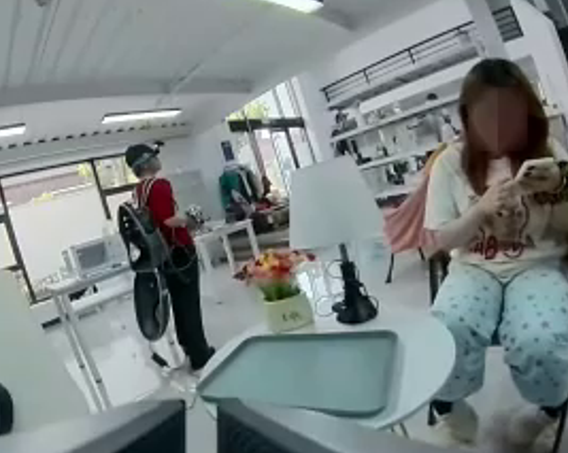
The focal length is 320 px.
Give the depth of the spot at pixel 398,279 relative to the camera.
2.74 metres from the camera.
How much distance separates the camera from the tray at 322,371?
Somewhere near 0.55 metres.
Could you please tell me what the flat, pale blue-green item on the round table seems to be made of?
It looks like plastic.
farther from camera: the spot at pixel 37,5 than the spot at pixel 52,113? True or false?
false
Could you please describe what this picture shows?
A bright white room where one person sits by a small round table using a phone, while another person wearing a cap and a backpack stands further back.
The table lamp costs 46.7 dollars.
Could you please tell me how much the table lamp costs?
The table lamp costs 46.7 dollars.
